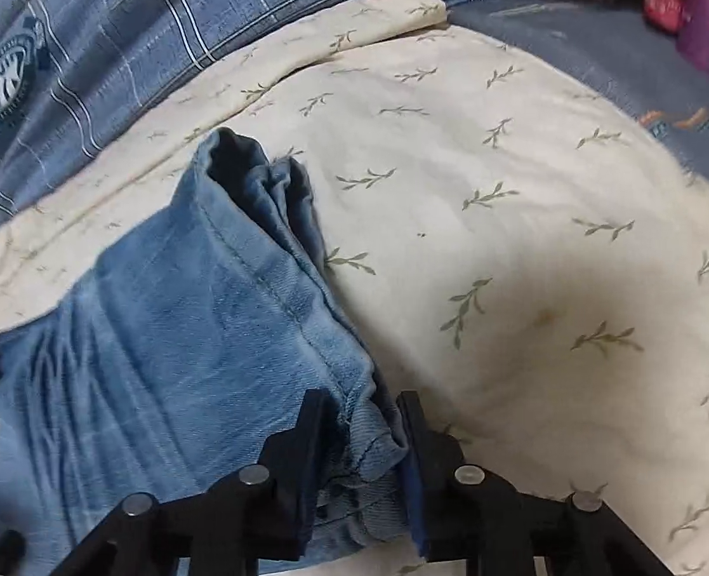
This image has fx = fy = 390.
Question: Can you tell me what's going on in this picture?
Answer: A black two-fingered gripper is positioned around the edge of a folded piece of blue denim lying on a cream cloth with a leaf print, with more blue fabric behind.

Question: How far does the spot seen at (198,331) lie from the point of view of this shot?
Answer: 15.2 cm

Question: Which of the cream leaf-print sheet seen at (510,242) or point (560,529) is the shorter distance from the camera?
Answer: Point (560,529)

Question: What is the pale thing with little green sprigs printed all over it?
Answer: A cream leaf-print cloth

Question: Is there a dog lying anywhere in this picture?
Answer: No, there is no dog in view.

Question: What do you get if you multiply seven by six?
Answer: Seven times six is forty-two.

